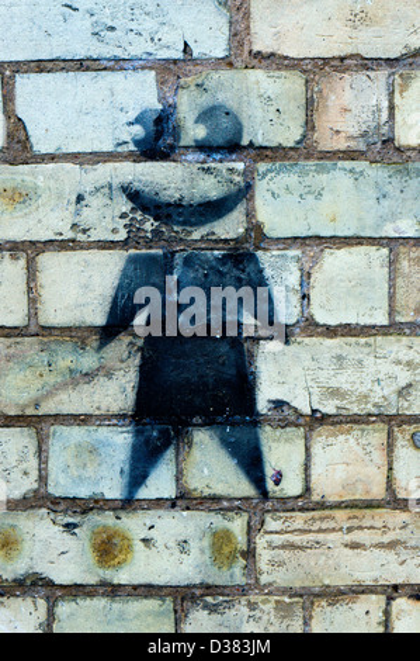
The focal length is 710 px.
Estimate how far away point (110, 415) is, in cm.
61.4
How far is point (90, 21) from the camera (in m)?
0.587
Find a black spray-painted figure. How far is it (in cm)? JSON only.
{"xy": [191, 360], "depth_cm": 60.9}
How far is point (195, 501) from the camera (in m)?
0.618
